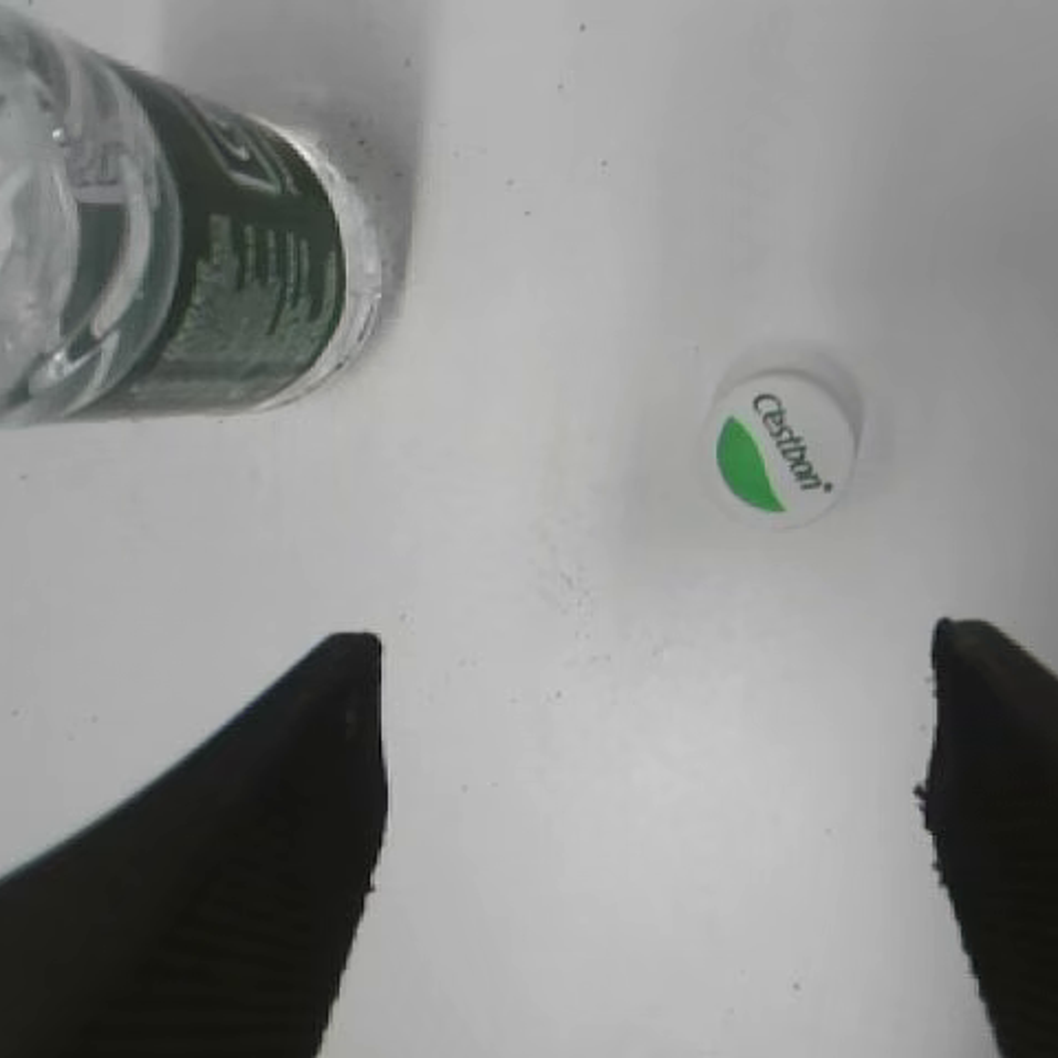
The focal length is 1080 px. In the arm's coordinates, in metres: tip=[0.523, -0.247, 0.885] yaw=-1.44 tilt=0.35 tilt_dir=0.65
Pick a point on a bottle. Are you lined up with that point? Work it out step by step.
Bottle: at (166, 254)
Going straight down, the gripper lands at: (740, 548)
Gap right in the image ≈ -0.075 m
Gap up in the image ≈ 0.054 m
Image right, in the arm's axes = (cos(yaw), sin(yaw)) = (cos(-1.44), sin(-1.44)) = (0.130, -0.991)
Image up, in the arm's axes = (-sin(yaw), cos(yaw)) = (0.991, 0.130)
Move = gap right × image right + gap up × image up = -0.075 × (0.130, -0.991) + 0.054 × (0.991, 0.130) = (0.044, 0.081) m
New position = tip + move = (0.523, -0.247) + (0.044, 0.081) = (0.567, -0.166) m
Distance to move = √(0.044² + 0.081²) = 0.092 m
Lined up (within 0.02 m)? 0.092 ≥ 0.02, so no
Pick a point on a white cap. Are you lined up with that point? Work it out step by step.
White cap: at (779, 430)
Going straight down, the gripper lands at: (740, 548)
Gap right in the image ≈ 0.008 m
Gap up in the image ≈ 0.026 m
Image right, in the arm's axes = (cos(yaw), sin(yaw)) = (cos(-1.44), sin(-1.44)) = (0.130, -0.991)
Image up, in the arm's axes = (-sin(yaw), cos(yaw)) = (0.991, 0.130)
Move = gap right × image right + gap up × image up = 0.008 × (0.130, -0.991) + 0.026 × (0.991, 0.130) = (0.027, -0.005) m
New position = tip + move = (0.523, -0.247) + (0.027, -0.005) = (0.550, -0.252) m
Distance to move = √(0.027² + (-0.005)²) = 0.027 m
Lined up (within 0.02 m)? 0.027 ≥ 0.02, so no
